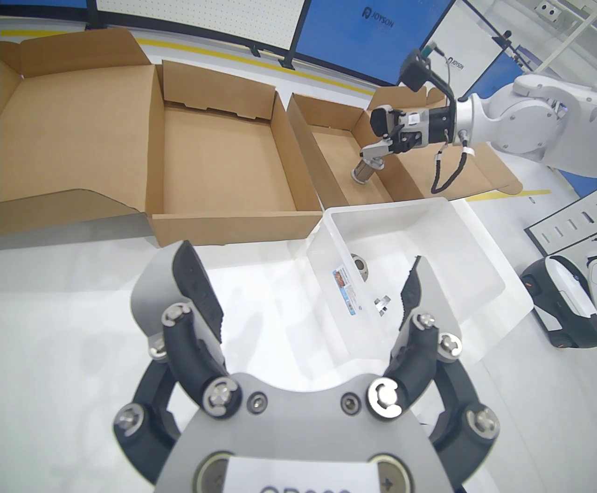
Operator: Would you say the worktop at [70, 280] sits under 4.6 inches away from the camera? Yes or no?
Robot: No.
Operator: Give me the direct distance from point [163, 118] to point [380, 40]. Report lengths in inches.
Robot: 89.4 inches.
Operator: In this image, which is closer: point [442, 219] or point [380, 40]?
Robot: Point [442, 219].
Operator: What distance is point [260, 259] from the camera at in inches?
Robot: 13.1 inches.
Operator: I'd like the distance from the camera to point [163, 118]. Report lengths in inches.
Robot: 15.0 inches.
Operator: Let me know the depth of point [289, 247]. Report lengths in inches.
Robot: 14.2 inches.
